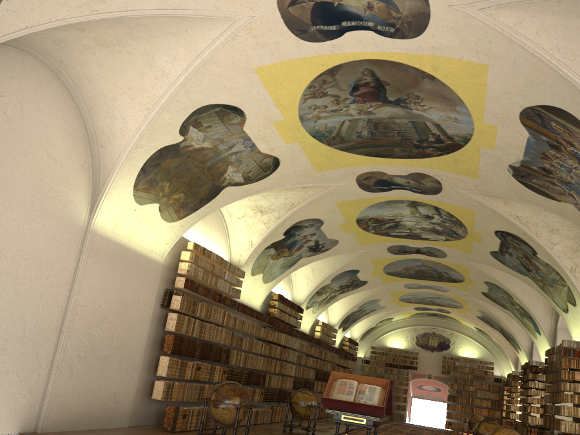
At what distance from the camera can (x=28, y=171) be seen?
10.3 m

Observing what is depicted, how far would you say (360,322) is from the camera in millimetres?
40209

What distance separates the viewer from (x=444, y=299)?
110 feet

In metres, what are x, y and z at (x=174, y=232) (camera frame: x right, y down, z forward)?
(-2.98, 0.38, 14.74)

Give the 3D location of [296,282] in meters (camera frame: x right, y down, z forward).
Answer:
(0.28, 2.98, 26.11)

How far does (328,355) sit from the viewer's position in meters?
31.5

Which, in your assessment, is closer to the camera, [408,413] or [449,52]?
[449,52]

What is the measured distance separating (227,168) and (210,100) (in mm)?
2845

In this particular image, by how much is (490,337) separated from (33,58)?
35416 mm

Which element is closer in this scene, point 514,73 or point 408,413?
point 514,73

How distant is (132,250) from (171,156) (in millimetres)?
2523

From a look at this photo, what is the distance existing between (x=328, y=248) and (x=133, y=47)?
13.5 meters

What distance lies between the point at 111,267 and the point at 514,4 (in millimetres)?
9443

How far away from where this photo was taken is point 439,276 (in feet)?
90.3

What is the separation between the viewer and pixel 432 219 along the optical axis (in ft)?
62.4

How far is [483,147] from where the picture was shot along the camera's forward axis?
12.6 meters

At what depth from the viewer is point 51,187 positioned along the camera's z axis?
1085 cm

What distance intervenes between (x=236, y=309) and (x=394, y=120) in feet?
28.2

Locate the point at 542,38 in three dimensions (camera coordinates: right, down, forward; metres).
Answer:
(3.73, -2.63, 8.43)

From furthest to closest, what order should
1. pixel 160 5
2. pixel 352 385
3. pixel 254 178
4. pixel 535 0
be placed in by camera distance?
pixel 254 178, pixel 352 385, pixel 160 5, pixel 535 0

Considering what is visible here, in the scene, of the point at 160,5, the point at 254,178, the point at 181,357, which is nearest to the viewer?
the point at 160,5

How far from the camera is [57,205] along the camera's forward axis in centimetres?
1104
